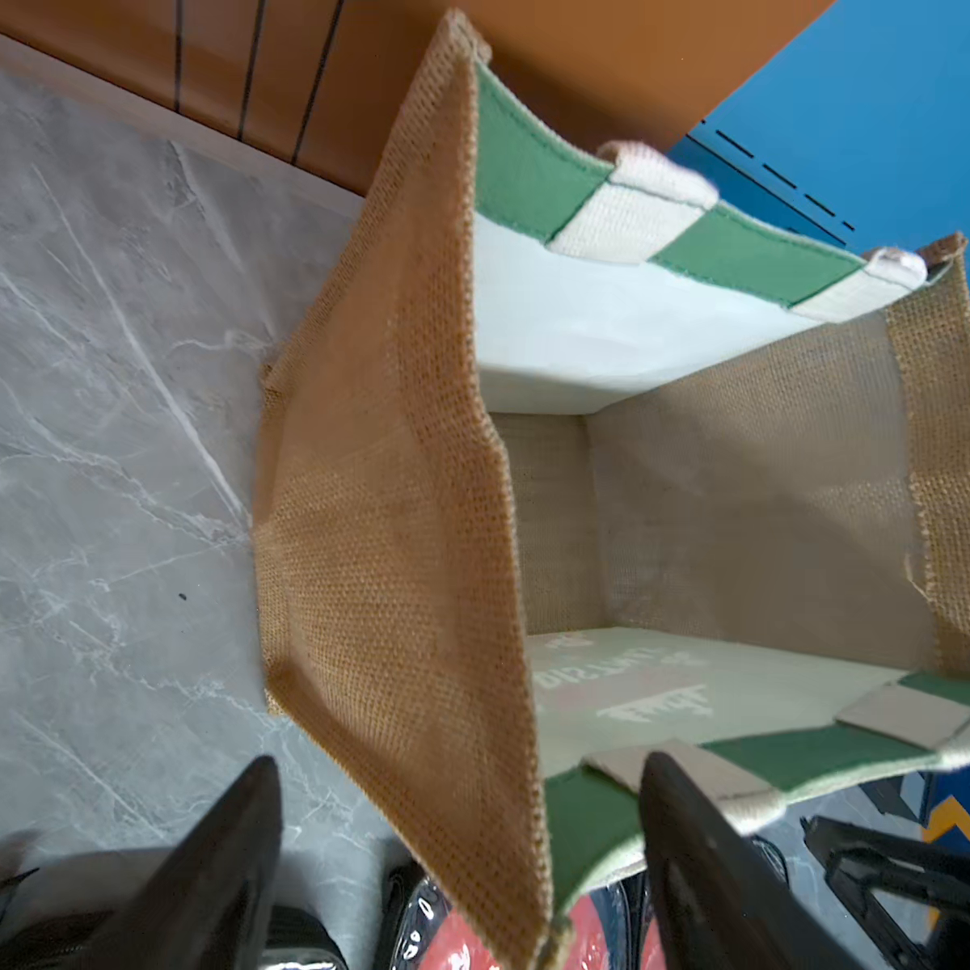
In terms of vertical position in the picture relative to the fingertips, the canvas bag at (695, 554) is further up.
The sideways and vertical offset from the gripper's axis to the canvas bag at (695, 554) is 14.0cm right and 10.3cm down.
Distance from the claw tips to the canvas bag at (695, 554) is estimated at 27.8cm.
